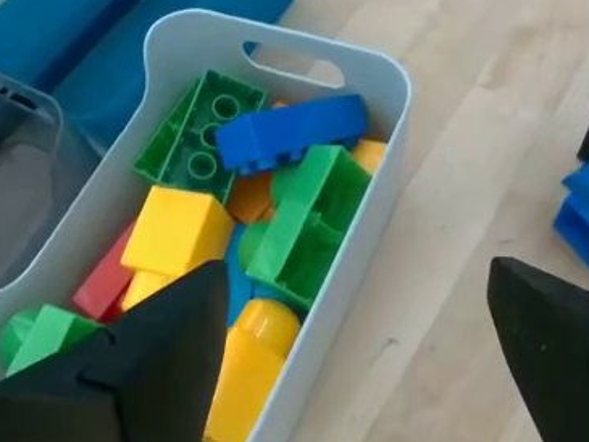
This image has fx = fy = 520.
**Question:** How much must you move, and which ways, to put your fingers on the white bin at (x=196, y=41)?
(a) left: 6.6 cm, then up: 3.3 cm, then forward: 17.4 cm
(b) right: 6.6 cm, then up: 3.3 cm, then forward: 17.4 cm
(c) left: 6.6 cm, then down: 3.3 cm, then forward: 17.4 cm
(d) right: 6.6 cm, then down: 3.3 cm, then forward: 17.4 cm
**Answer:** (a) left: 6.6 cm, then up: 3.3 cm, then forward: 17.4 cm

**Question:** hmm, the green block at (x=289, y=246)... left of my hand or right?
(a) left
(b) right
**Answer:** (a) left

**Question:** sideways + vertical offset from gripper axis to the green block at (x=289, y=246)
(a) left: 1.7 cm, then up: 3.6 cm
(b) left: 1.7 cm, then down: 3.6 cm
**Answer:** (b) left: 1.7 cm, then down: 3.6 cm

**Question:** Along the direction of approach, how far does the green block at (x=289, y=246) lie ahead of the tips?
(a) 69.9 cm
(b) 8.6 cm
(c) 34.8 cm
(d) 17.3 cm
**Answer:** (b) 8.6 cm

